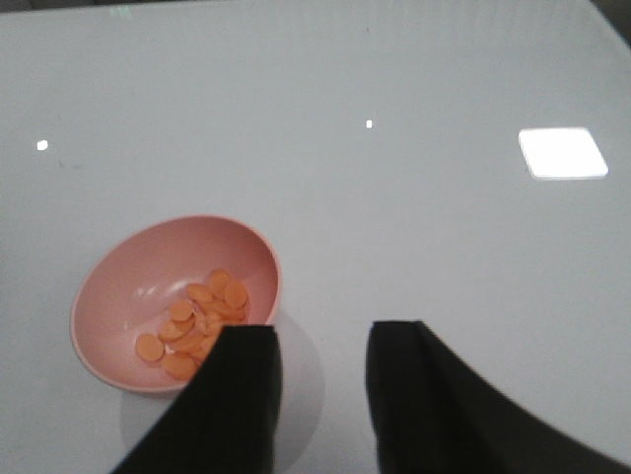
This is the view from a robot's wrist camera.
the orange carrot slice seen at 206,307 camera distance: 13.8 inches
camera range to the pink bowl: 13.8 inches
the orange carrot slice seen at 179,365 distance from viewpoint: 12.8 inches
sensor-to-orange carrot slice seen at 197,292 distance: 14.2 inches
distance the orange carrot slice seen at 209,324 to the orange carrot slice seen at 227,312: 0.6 inches
